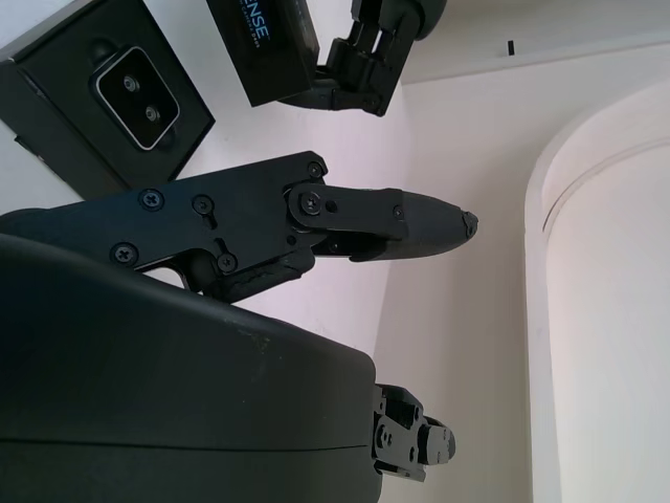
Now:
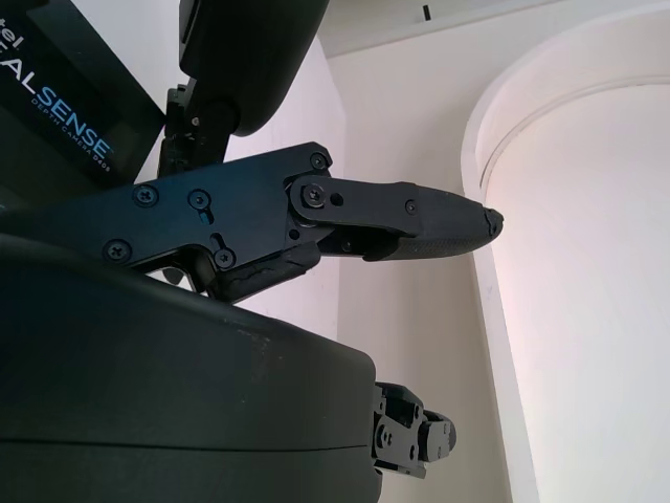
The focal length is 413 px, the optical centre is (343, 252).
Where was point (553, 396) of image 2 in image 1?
[599, 461]
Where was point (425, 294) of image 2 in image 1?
[471, 329]
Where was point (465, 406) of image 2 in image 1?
[498, 453]
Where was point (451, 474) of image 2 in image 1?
out of view
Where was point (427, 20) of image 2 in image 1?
[510, 55]
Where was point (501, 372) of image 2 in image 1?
[541, 422]
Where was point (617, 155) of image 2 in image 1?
out of view
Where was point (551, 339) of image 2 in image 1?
[604, 397]
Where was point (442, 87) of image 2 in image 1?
[516, 122]
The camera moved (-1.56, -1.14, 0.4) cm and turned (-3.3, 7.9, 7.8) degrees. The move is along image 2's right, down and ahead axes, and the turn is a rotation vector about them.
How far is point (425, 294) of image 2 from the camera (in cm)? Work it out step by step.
In image 1: (471, 329)
Lens distortion: small
Without the rotation = (471, 329) rotated by (3.3, -7.9, -7.8) degrees = (417, 289)
Parallax in x = 417 - 425 = -8 px, too small to triangulate
Estimated depth: about 96.2 cm
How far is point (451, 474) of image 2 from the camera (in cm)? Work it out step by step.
In image 1: out of view, so can't triangulate
Estimated depth: about 78.7 cm
